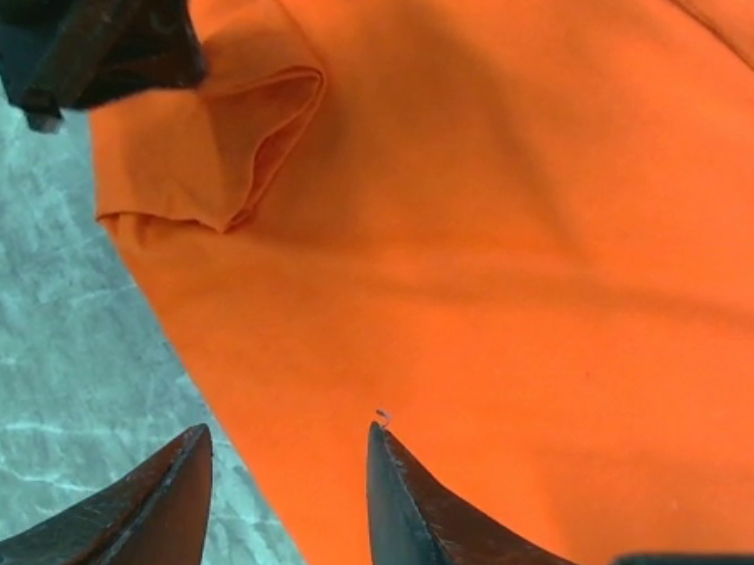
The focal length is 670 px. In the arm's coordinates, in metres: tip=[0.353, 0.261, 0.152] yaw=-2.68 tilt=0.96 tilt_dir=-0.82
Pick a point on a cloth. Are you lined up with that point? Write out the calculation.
Cloth: at (508, 204)
Where the gripper would land if lowered vertically: (422, 414)
Offset right in the picture ≈ 0.035 m
Offset up in the picture ≈ 0.084 m
Picture right, in the arm's axes = (cos(yaw), sin(yaw)) = (cos(-2.68), sin(-2.68)) = (-0.895, -0.445)
Picture up, in the arm's axes = (-sin(yaw), cos(yaw)) = (0.445, -0.895)
Move = offset right · picture right + offset up · picture up = 0.035 · (-0.895, -0.445) + 0.084 · (0.445, -0.895) = (0.006, -0.091) m
New position = tip + move = (0.353, 0.261) + (0.006, -0.091) = (0.359, 0.170) m
Length of the move = √(0.006² + (-0.091)²) = 0.091 m
Lined up (within 0.02 m)? 0.091 ≥ 0.02, so no
